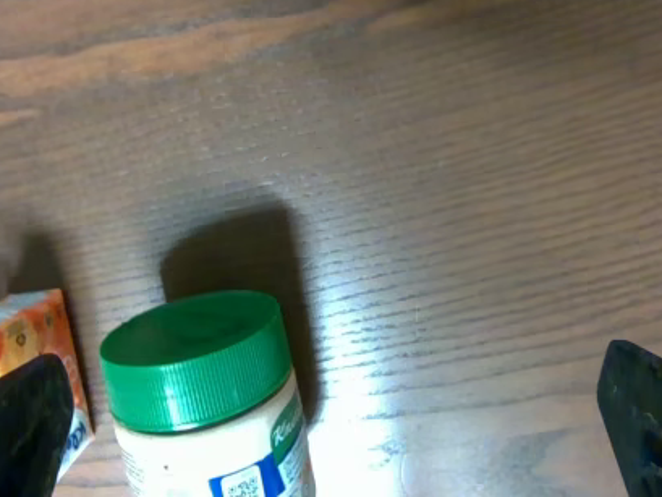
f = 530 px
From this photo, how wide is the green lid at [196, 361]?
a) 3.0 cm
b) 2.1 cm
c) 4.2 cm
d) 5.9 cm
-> d
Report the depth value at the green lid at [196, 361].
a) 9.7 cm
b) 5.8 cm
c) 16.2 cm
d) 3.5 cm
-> c
